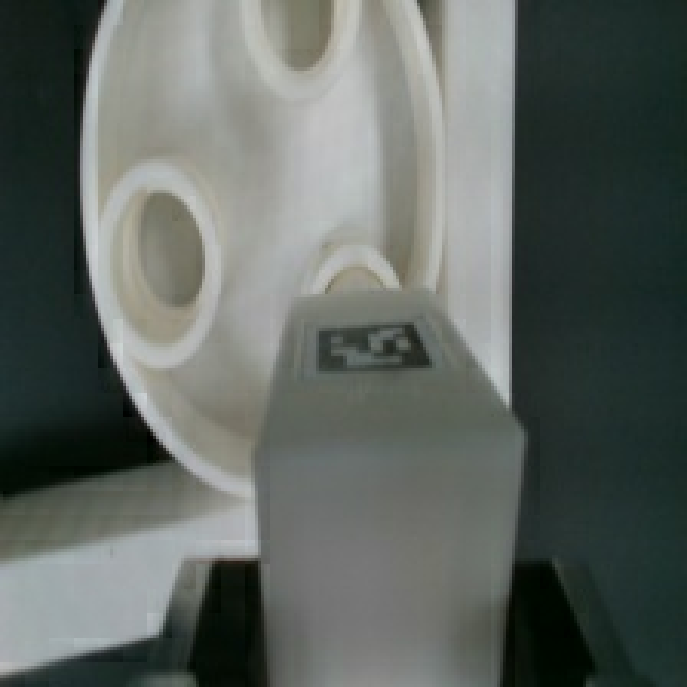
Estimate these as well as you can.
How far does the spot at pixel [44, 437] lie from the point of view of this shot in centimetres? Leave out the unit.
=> 16.9
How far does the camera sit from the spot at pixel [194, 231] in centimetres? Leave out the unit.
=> 15.9
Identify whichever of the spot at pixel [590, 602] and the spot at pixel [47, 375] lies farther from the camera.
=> spot at pixel [47, 375]
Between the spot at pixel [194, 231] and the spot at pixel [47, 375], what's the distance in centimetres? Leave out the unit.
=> 6.0
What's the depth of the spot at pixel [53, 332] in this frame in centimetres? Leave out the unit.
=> 16.5
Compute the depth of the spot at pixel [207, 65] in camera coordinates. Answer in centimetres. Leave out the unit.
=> 15.1
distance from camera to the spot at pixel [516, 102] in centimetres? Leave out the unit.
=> 17.3
